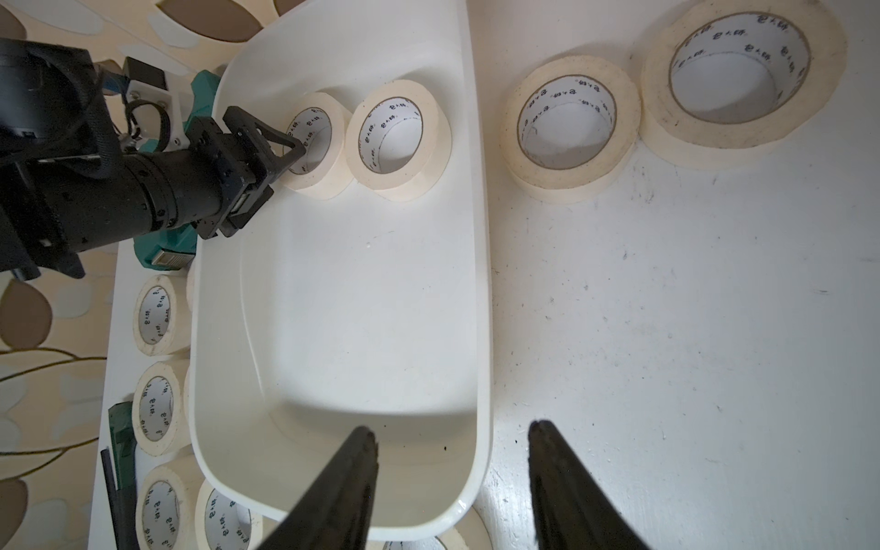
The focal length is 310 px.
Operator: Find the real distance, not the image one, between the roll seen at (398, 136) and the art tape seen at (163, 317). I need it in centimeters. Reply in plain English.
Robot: Roughly 44.6 centimeters.
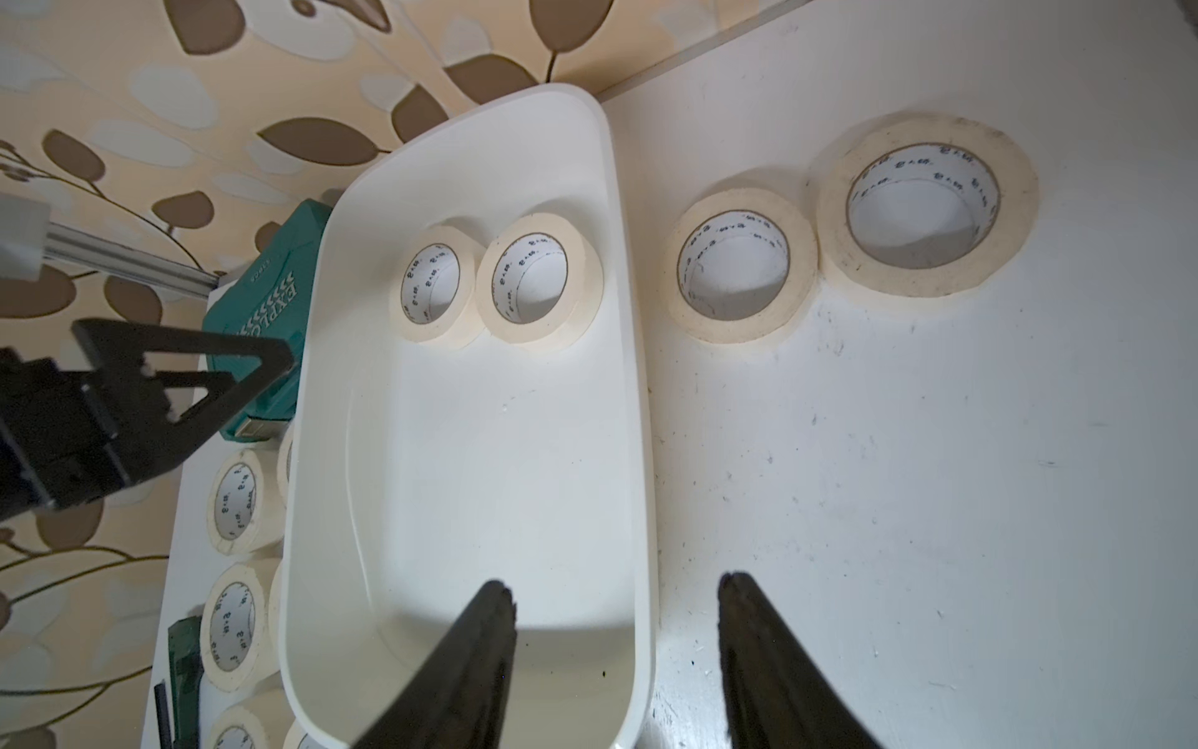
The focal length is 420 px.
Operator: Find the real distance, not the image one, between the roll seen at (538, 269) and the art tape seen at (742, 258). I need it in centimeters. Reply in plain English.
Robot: Roughly 19.2 centimeters.
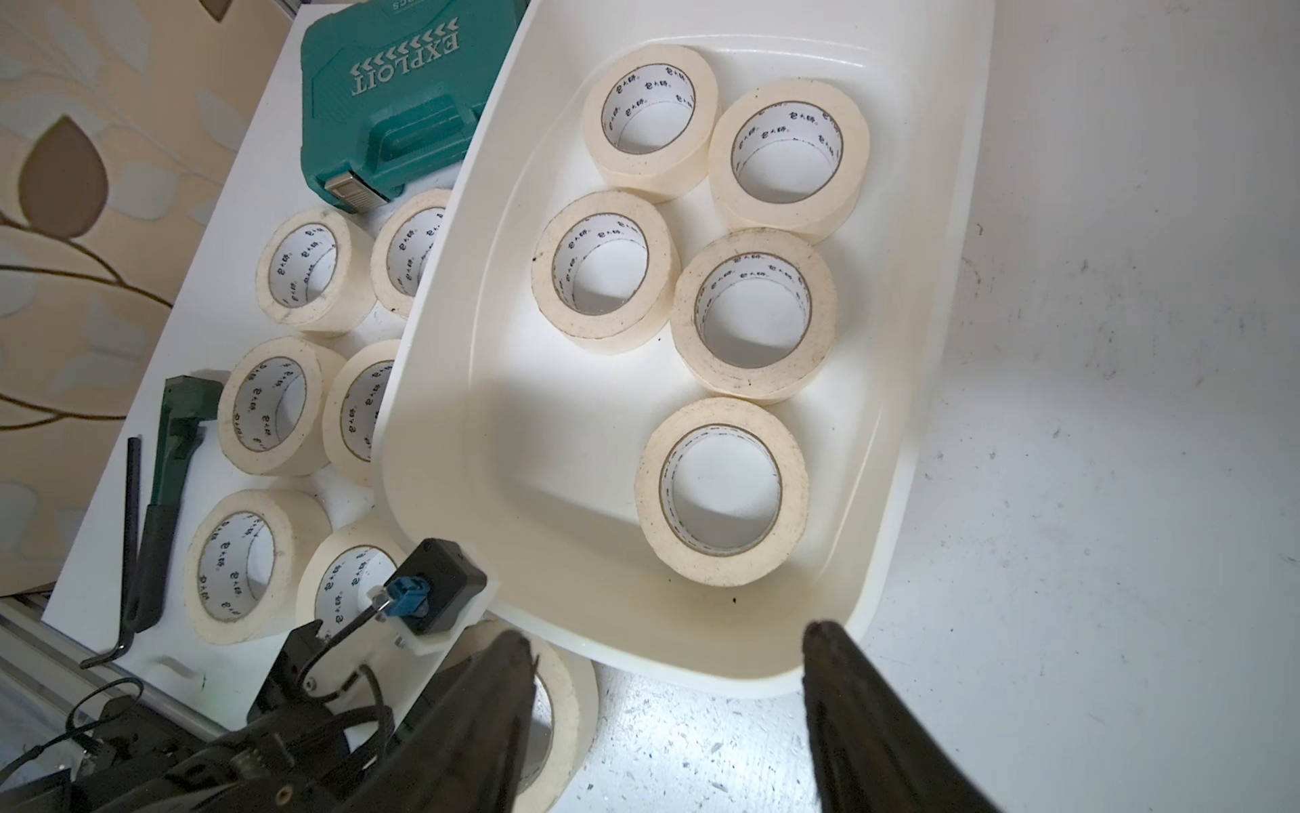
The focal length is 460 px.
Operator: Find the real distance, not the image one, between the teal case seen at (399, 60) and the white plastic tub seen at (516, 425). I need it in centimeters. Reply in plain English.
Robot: Roughly 34.8 centimeters.
